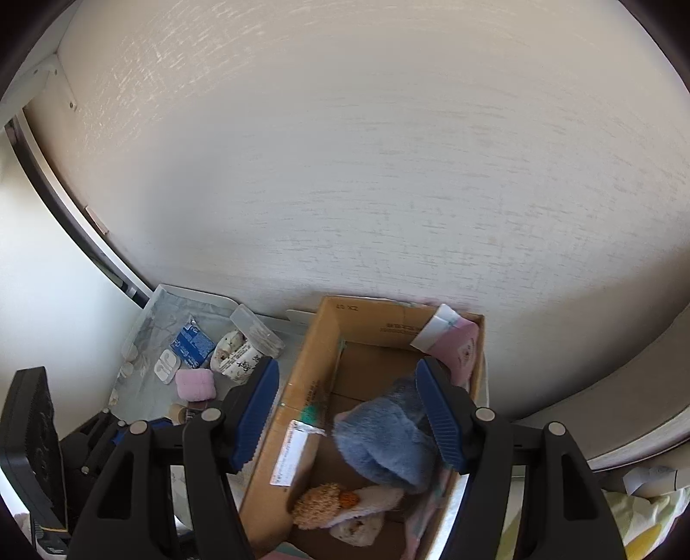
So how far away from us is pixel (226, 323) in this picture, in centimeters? 48 cm
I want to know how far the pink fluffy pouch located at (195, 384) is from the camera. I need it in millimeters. 346 mm
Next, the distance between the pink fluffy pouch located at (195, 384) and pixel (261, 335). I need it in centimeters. 14 cm
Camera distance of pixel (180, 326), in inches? 19 in
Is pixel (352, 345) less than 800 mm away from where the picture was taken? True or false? True
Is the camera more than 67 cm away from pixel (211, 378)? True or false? False
